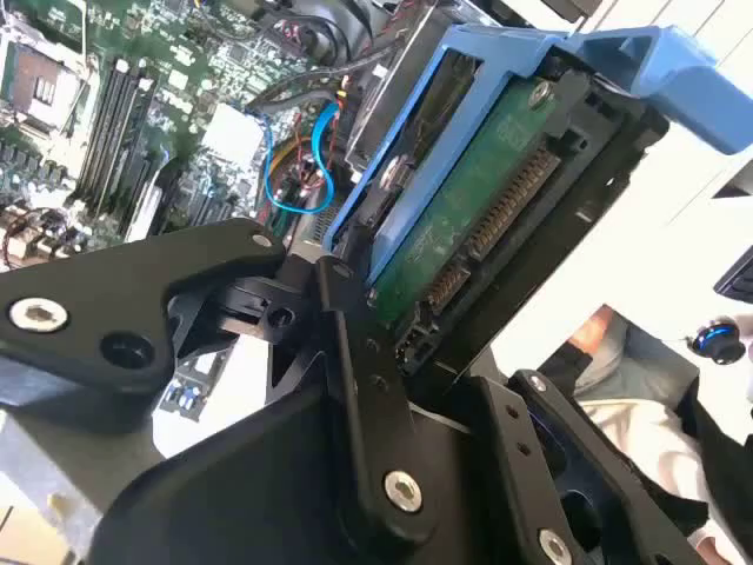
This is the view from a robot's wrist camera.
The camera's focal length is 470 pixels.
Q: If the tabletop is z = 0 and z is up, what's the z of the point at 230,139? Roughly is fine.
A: 0 centimeters
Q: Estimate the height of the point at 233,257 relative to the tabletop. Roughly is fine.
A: 34 centimeters
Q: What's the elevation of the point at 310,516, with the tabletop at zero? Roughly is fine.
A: 39 centimeters
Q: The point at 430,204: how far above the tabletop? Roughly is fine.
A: 31 centimeters
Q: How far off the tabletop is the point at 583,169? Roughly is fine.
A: 34 centimeters
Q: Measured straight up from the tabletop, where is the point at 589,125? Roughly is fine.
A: 34 centimeters
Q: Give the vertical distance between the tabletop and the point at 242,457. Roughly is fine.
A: 39 centimeters
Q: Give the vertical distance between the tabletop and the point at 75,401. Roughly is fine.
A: 38 centimeters
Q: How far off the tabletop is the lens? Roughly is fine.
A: 43 centimeters
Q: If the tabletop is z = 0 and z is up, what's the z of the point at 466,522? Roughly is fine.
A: 39 centimeters
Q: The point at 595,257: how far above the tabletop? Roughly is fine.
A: 0 centimeters
